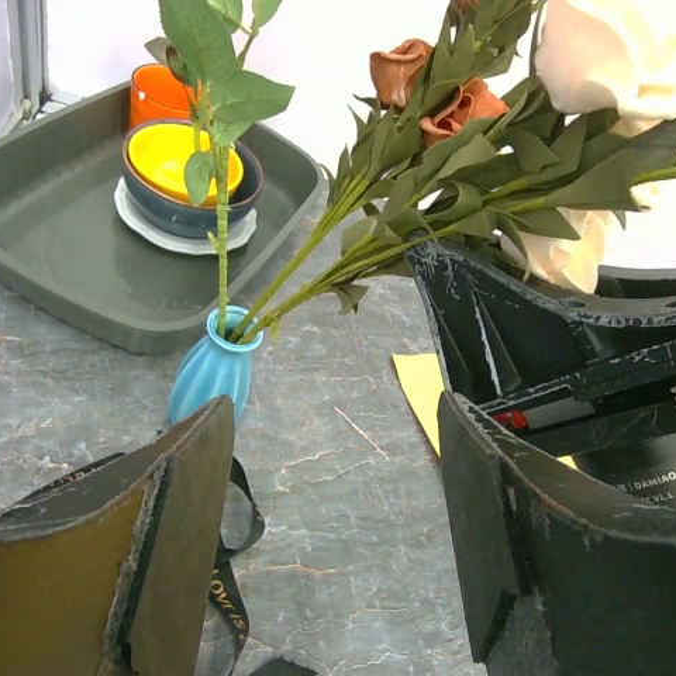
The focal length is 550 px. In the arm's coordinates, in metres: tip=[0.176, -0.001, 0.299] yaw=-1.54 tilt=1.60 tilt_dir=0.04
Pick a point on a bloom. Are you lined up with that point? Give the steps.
Bloom: at (397, 69)
Spot straight below the gripper: (174, 649)
Error right in the picture: about 0.031 m
Error up in the picture: about 0.223 m
Picture right, in the arm's axes = (cos(yaw), sin(yaw)) = (cos(-1.54), sin(-1.54)) = (0.031, -1.000)
Picture up, in the arm's axes = (-sin(yaw), cos(yaw)) = (1.000, 0.031)
Move = error right * picture right + error up * picture up = 0.031 * (0.031, -1.000) + 0.223 * (1.000, 0.031) = (0.224, -0.024) m
Target = tip + move = (0.176, -0.001) + (0.224, -0.024) = (0.400, -0.025) m
Length of the move = sqrt(0.224^2 + (-0.024)^2) = 0.225 m
Lined up (within 0.02 m)? 0.225 >= 0.02, so no
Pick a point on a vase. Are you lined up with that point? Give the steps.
Vase: at (216, 369)
Spot straight below the gripper: (174, 649)
Error right in the picture: about -0.016 m (measured parallel to the ground, though from here the point appears right of the landing spot)
Error up in the picture: about 0.153 m
Picture right, in the arm's axes = (cos(yaw), sin(yaw)) = (cos(-1.54), sin(-1.54)) = (0.031, -1.000)
Picture up, in the arm's axes = (-sin(yaw), cos(yaw)) = (1.000, 0.031)
Move = error right * picture right + error up * picture up = -0.016 * (0.031, -1.000) + 0.153 * (1.000, 0.031) = (0.153, 0.021) m
Target = tip + move = (0.176, -0.001) + (0.153, 0.021) = (0.329, 0.020) m
Length of the move = sqrt(0.153^2 + 0.021^2) = 0.154 m
Lined up (within 0.02 m)? 0.154 >= 0.02, so no
